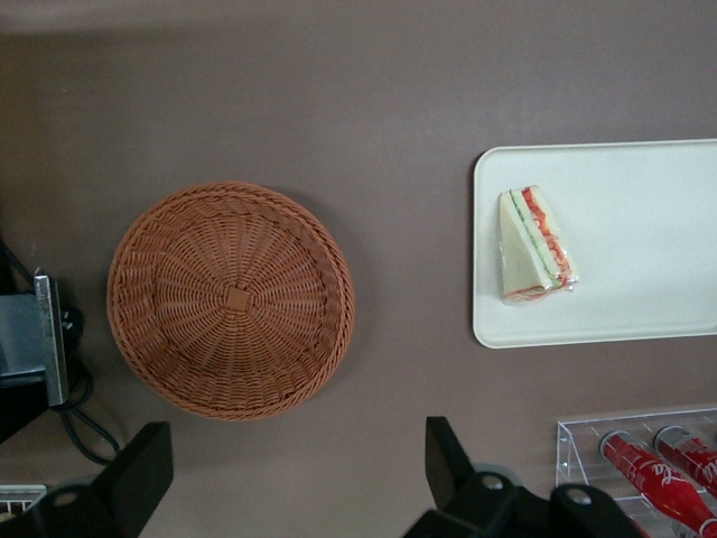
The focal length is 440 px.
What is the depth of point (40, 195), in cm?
53.5
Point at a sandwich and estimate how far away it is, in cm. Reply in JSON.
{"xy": [539, 268], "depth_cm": 50.0}
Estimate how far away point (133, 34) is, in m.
0.507
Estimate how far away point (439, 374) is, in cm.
60.8
